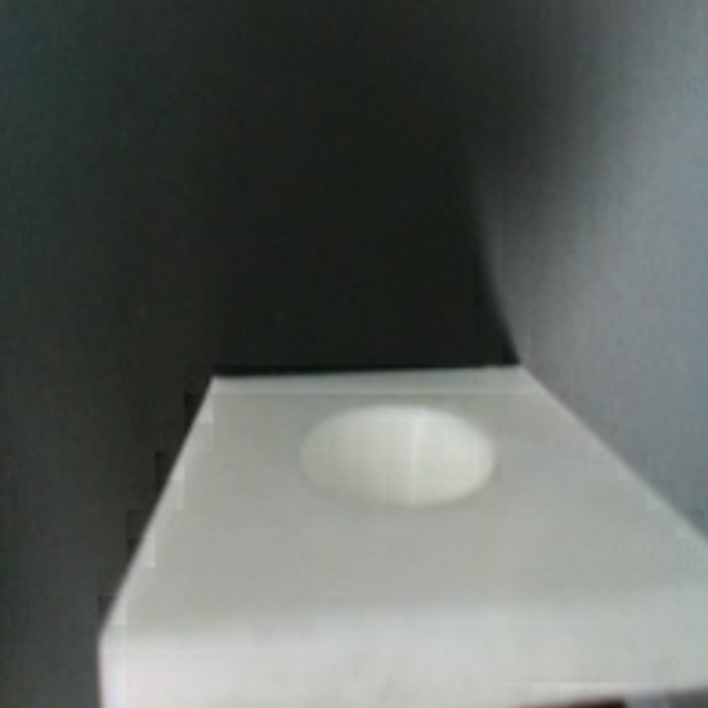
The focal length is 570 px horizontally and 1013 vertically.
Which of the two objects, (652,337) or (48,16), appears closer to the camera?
(48,16)

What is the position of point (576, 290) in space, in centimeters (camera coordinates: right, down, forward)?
(4.1, -0.7, 10.4)

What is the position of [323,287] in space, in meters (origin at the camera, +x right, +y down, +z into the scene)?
(-0.005, -0.007, 0.100)

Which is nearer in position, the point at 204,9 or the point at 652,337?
the point at 204,9

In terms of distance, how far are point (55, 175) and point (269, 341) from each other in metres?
0.037

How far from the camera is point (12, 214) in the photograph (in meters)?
0.092

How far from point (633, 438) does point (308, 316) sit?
2.59 inches

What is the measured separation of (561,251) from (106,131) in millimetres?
77

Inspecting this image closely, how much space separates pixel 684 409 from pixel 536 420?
0.187 feet

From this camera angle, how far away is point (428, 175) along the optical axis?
0.096 metres

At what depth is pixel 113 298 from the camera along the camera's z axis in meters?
0.097

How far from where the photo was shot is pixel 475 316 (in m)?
0.103

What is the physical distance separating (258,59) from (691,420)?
91 mm

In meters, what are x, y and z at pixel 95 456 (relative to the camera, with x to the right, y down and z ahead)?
(-0.046, 0.010, 0.104)

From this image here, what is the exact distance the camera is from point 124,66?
8.8cm

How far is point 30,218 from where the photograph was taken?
0.093 meters

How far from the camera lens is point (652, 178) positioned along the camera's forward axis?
0.326ft

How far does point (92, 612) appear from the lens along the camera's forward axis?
0.112 m

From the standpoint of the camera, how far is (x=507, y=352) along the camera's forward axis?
105 mm

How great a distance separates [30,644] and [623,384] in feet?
0.387
